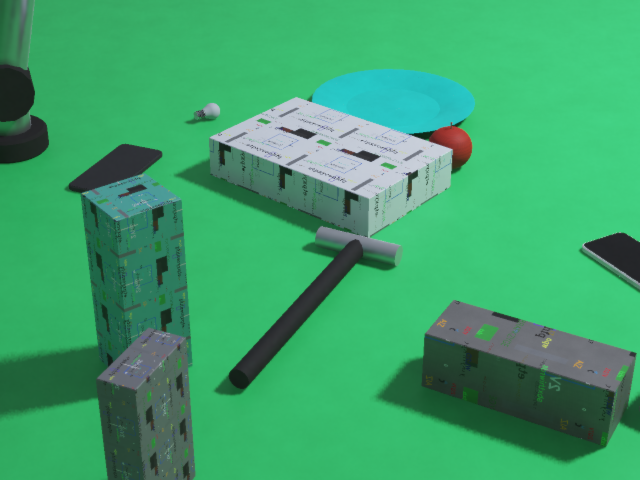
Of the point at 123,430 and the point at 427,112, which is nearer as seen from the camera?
the point at 123,430

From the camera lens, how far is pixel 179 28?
7.235 ft

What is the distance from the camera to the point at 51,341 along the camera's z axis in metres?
1.317

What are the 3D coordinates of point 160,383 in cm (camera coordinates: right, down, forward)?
(-13.9, 12.5, 101.3)

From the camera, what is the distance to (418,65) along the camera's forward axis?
6.704 feet

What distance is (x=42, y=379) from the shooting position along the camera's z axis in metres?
1.256

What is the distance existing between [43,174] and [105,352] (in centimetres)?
49.4

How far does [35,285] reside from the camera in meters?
1.419

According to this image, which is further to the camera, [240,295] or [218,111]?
[218,111]

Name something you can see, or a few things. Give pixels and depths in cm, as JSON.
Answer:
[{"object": "hammer", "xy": [313, 296], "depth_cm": 135.6}]

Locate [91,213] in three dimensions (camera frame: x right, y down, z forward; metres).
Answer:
(-0.231, -0.027, 1.176)

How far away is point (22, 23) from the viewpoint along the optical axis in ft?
5.372

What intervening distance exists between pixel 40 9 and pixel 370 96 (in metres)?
0.774

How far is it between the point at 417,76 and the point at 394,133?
13.13 inches

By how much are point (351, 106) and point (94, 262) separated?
0.765 meters

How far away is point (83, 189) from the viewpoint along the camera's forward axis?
162.2 centimetres

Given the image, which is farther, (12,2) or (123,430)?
(12,2)

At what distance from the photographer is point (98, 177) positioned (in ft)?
5.418
